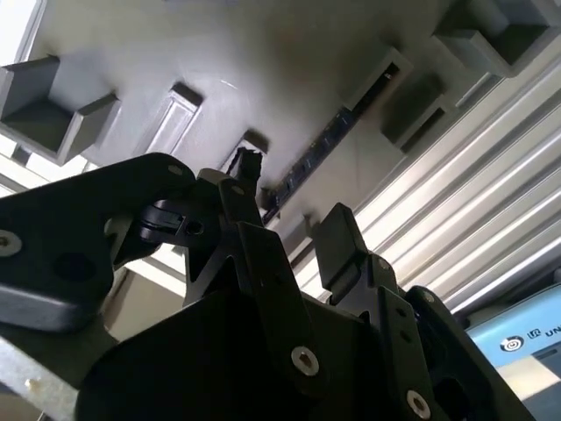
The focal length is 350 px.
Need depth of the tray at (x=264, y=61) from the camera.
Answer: about 18.7 cm
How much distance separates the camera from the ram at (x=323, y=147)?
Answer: about 19.7 cm
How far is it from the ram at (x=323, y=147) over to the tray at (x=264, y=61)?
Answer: about 5.7 cm
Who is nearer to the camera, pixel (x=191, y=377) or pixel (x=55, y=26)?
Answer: pixel (x=191, y=377)
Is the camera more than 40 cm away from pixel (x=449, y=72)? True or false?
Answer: false
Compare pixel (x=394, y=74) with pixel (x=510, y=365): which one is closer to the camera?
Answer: pixel (x=394, y=74)
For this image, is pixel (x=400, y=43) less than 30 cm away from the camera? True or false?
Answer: true
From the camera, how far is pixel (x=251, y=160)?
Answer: about 13.6 cm
